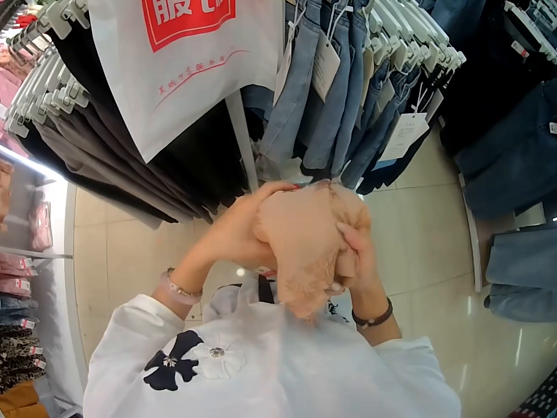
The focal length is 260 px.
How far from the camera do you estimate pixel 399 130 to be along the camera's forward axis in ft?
1.42

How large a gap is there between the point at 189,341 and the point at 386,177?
0.59 meters

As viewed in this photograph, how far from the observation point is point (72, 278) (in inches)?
46.05

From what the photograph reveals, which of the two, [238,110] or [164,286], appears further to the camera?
[238,110]

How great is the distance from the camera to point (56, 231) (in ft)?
3.78

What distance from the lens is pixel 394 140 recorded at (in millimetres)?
457

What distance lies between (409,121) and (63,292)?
5.872ft

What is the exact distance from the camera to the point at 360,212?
0.26 metres

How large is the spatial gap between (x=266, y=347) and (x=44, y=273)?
5.634 feet

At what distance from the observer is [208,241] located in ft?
0.98

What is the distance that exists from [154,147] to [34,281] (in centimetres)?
171.8

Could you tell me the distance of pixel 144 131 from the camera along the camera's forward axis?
0.31 metres

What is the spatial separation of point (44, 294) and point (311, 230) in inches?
71.23

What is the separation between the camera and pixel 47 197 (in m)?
1.19

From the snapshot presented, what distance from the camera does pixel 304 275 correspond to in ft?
0.79

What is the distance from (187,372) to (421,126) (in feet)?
1.80

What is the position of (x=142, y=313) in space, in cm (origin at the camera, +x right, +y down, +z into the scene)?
(-17.5, 13.9, 28.6)

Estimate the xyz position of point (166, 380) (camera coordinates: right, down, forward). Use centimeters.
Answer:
(-9.4, 15.3, 17.5)

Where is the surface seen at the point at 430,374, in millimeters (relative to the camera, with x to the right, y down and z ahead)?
(180, 183, 212)
